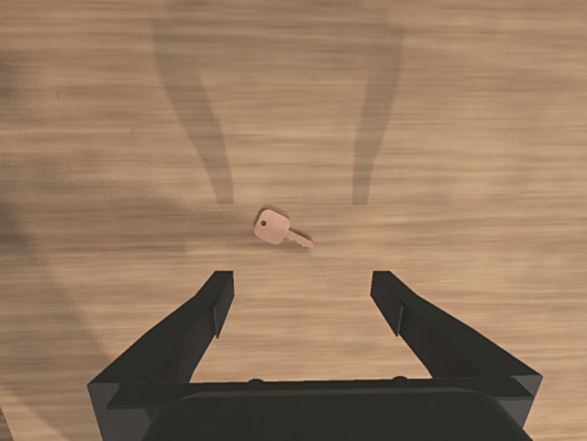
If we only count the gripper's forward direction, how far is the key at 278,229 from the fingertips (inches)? Still 1.6 inches.
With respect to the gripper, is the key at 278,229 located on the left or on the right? left
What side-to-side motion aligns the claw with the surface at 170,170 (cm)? That's 8.7 centimeters left.
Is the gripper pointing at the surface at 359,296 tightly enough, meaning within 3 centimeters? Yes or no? no
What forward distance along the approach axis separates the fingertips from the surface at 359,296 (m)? It's 0.042 meters.
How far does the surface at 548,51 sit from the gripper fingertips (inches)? It's 8.4 inches.
